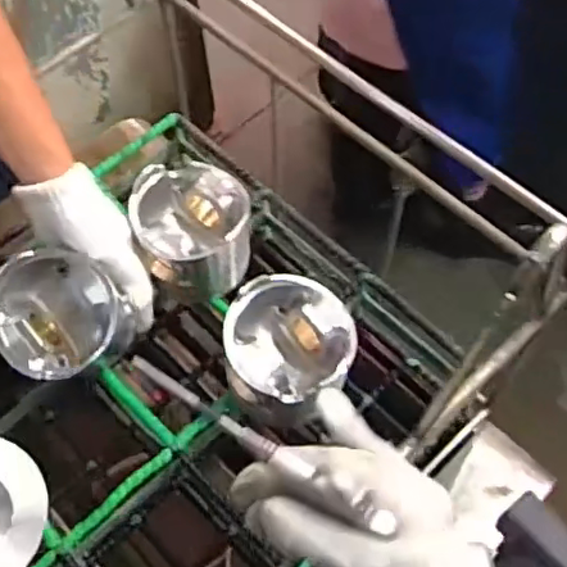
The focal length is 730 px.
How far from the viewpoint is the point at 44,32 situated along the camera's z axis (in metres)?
1.31

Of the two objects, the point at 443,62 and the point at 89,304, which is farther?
the point at 443,62

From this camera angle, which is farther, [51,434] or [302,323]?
[51,434]

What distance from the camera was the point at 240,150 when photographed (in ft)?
6.06

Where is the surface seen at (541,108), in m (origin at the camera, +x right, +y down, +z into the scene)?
(0.454, -0.308, 1.294)

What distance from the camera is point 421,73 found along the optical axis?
1257 millimetres

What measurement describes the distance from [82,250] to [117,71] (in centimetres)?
105.0

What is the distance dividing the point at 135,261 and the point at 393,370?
1.024ft

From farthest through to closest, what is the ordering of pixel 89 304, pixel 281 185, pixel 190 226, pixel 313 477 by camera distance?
pixel 281 185, pixel 190 226, pixel 89 304, pixel 313 477

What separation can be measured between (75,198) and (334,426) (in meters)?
0.31

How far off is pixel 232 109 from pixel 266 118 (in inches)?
3.84

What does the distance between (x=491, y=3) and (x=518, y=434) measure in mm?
866

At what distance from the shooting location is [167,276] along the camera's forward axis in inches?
27.88

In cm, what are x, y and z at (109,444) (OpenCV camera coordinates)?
(-18.8, 17.4, 78.0)

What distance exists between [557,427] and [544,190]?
1.632 feet

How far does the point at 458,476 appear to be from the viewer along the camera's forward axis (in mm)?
723

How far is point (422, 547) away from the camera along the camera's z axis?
1.330 ft

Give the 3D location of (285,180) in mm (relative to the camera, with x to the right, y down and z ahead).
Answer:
(4, -254, 1797)

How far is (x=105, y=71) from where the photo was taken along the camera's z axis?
4.948 feet

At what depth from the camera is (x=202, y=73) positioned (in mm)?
1792

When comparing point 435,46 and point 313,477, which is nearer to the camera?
point 313,477

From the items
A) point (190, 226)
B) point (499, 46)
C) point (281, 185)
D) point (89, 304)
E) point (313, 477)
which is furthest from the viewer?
point (281, 185)

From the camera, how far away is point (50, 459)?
76.2cm
